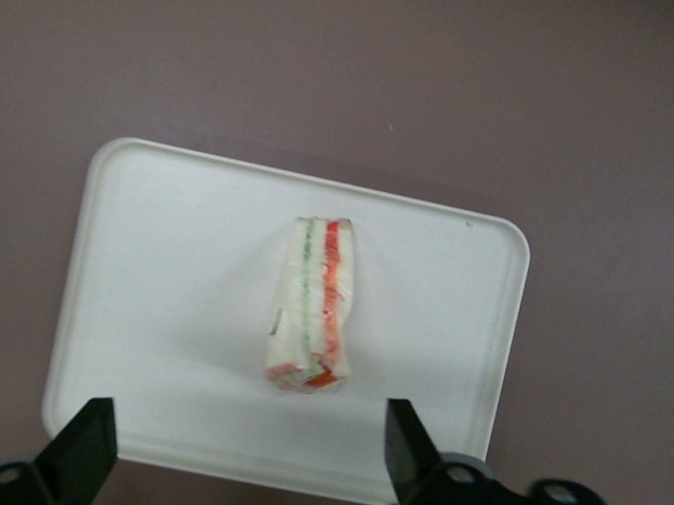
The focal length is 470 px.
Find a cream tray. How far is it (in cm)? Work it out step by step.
Location: (164, 273)
Edge pixels: (66, 285), (502, 380)
Size in pixels = √((502 - 66)² + (380 - 285)²) = 446 px
Physical size ≈ 38.3 cm
Distance = focal length · physical size / size in pixels = 470 · 38.3 / 446 = 40.4 cm
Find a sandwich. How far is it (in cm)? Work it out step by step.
Location: (316, 302)
Edge pixels: (306, 391), (313, 218)
Size in pixels = √((313 - 306)² + (391 - 218)²) = 173 px
Physical size ≈ 14.7 cm
Distance = focal length · physical size / size in pixels = 470 · 14.7 / 173 = 39.9 cm
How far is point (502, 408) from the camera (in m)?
0.41
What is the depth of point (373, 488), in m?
0.41
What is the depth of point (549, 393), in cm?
41.3
